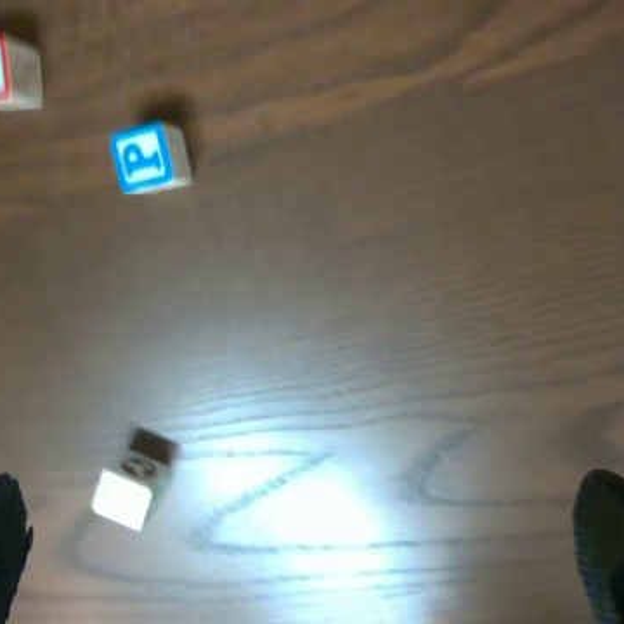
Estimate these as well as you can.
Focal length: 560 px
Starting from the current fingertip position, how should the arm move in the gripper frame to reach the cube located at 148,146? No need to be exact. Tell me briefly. It's 74 millimeters to the left, 28 millimeters up and 220 millimeters forward.
